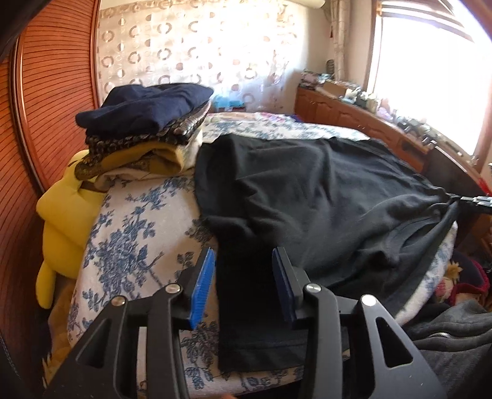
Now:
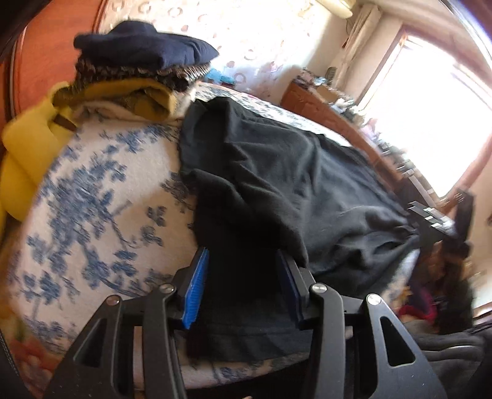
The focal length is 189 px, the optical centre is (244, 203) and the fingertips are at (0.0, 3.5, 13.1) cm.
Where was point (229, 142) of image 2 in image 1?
[238, 179]
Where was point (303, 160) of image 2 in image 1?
[314, 173]
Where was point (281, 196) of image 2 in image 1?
[287, 222]
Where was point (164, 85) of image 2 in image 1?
[167, 143]
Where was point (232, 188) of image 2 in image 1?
[244, 226]
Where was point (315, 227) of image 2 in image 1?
[332, 240]
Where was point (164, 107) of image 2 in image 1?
[174, 162]
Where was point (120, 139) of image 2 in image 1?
[144, 199]
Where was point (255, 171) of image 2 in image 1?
[265, 201]
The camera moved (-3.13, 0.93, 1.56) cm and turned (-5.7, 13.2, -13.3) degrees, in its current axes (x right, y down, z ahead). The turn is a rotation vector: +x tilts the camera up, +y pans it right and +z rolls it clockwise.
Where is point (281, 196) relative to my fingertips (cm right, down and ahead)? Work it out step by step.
Match in image 1: (287, 222)
Lens distortion: small
Corrected for the turn = (287, 222) rotated by (5.7, -13.2, 13.3) degrees = (240, 207)
Disparity in x = 240 − 281 = -41 px
Pixels from centre = 240 − 244 = -4 px
Depth = (focal length × move right − pixels from centre × move ahead) / disparity = (189 × (-3.13) − (-4) × 1.56) / (-41) = (-591.57 − (-6.24)) / (-41) = -585.33 / (-41) = 14.3 cm
Right of the camera = (x − centre x) × depth / focal length = (281 − 244) × 14.3 / 189 = 2.8 cm
Down from the camera = (y − centre y) × depth / focal length = (196 − 203) × 14.3 / 189 = -0.5 cm
From the fingertips = (right, down, depth) − fingertips = (2.8, -0.5, 14.3) − (0.0, 3.5, 13.1) = (2.8, -4.0, 1.2) cm
Would closing now pinch that exact spot? no
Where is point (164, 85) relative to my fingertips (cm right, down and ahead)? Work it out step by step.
Match in image 1: (167, 143)
Lens distortion: too large to triangulate
Depth by eye ≈ 16.0 cm
Right of the camera ≈ -8.6 cm
Down from the camera ≈ -12.7 cm
From the fingertips = (right, down, depth) − fingertips = (-8.6, -12.7, 16.0) − (0.0, 3.5, 13.1) = (-8.6, -16.2, 2.9) cm
Would closing now pinch that exact spot? no
